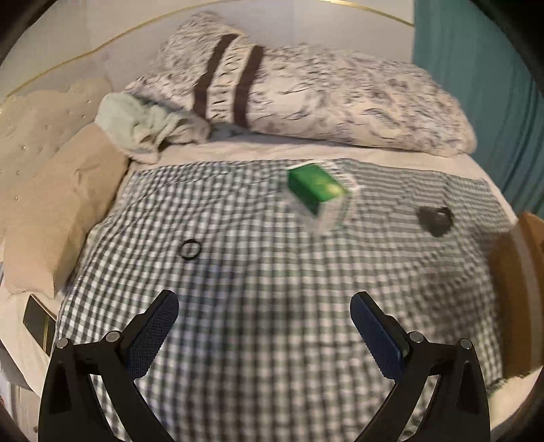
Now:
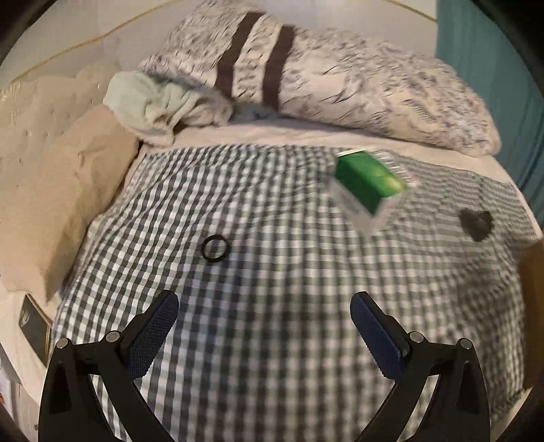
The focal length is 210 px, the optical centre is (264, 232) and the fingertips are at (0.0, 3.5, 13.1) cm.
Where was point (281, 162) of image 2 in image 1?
[247, 176]
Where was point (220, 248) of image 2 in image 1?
[194, 249]
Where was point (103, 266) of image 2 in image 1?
[100, 266]
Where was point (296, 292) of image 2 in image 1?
[253, 282]
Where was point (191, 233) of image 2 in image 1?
[172, 238]
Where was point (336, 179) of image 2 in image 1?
[288, 188]
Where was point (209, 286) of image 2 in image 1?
[185, 279]
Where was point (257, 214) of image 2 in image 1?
[224, 221]
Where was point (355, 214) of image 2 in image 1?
[305, 217]
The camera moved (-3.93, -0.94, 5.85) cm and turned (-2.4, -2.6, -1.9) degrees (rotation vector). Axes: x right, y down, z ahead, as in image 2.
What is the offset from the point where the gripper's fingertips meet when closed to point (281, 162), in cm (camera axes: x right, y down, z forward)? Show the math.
In image 1: (247, 176)
Lens distortion: small
With the camera's turn undone = (247, 176) rotated by (2.4, 2.6, 1.9) degrees = (258, 166)
Shift in x = 258 - 281 = -23 px
Pixels from centre = 258 - 264 = -6 px
Depth = (focal length * move right - pixels from centre * move ahead) / shift = (210 * (-3.93) - (-6) * 5.85) / (-23) = (-825.3 - (-35.1)) / (-23) = -790.2 / (-23) = 34.4 cm
Right of the camera ~ 2.9 cm
Down from the camera ~ -11.9 cm
From the fingertips = (right, down, depth) - fingertips = (2.9, -11.9, 34.4) - (0.0, 3.5, 13.1) = (2.9, -15.4, 21.3) cm
Is that point where the fingertips would close? no
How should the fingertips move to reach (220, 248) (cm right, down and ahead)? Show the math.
In image 1: (194, 249)
Lens distortion: too large to triangulate
Estimated depth ~ 25.5 cm
Right of the camera = (x - centre x) * depth / focal length = (220 - 264) * 25.5 / 210 = -5.3 cm
Down from the camera = (y - centre y) * depth / focal length = (248 - 232) * 25.5 / 210 = 1.9 cm
From the fingertips = (right, down, depth) - fingertips = (-5.3, 1.9, 25.5) - (0.0, 3.5, 13.1) = (-5.3, -1.6, 12.4) cm
Is that point where the fingertips would close? no
